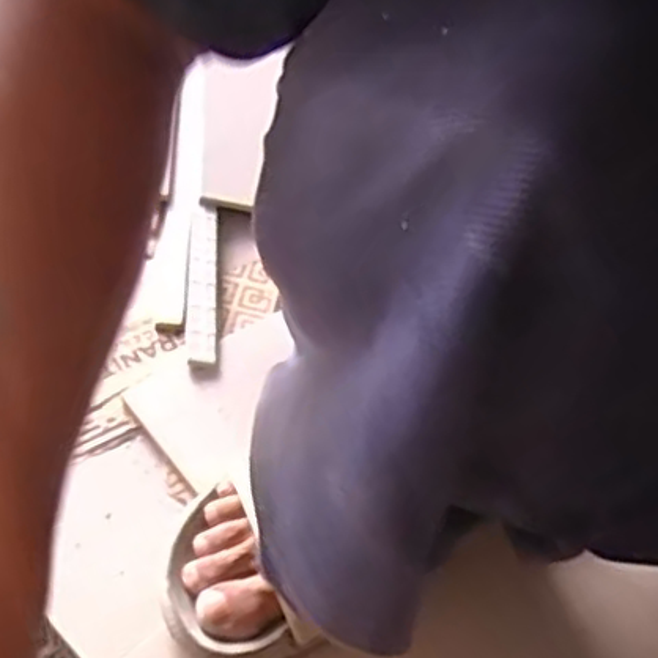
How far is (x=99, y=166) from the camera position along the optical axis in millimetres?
254

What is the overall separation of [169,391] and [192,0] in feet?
1.33

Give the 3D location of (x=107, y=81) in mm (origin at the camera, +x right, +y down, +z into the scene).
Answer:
(-63, -70, 239)

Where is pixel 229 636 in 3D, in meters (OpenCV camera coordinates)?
(-0.058, 0.169, 0.495)

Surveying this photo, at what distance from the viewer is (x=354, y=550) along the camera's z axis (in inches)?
9.00

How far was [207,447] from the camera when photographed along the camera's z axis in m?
0.59

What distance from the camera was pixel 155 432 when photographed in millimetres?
587

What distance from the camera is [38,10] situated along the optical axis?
232 millimetres

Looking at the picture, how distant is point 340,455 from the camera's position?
234 mm

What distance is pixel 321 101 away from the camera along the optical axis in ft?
0.80

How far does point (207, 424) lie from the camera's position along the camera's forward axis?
0.60m

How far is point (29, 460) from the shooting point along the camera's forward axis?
277mm

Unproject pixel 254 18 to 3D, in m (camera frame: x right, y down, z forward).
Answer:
(-0.021, -0.084, 0.235)

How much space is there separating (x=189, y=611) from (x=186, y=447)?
0.12 metres
